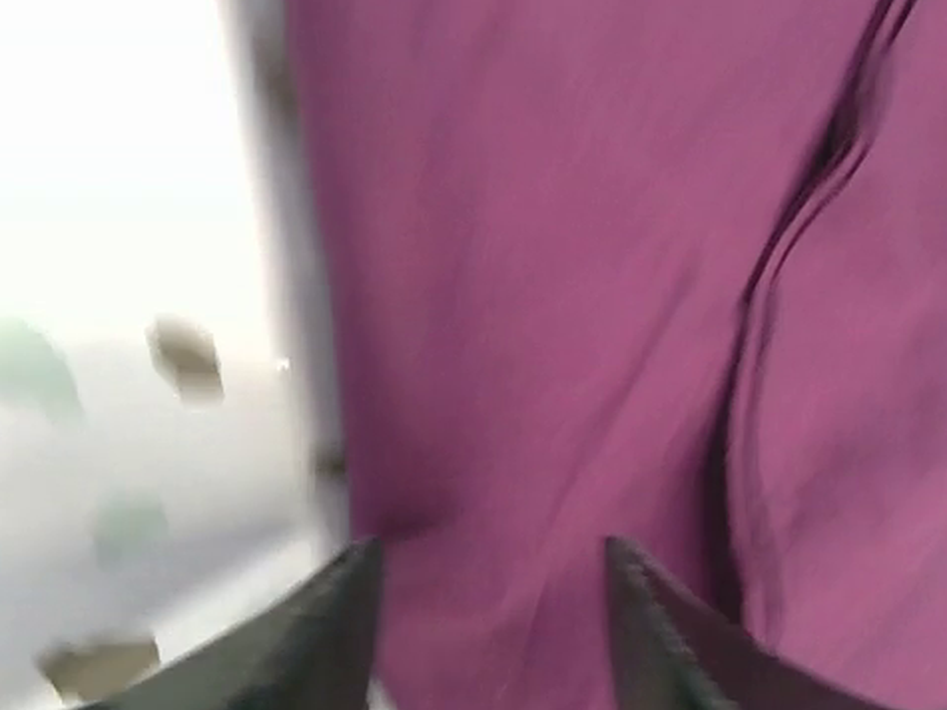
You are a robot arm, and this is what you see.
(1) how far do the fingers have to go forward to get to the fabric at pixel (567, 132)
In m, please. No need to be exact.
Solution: 0.08
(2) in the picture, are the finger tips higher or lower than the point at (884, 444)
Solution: Lower
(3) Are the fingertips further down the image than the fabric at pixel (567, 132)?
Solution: Yes
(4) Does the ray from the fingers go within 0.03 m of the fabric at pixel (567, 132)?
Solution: No
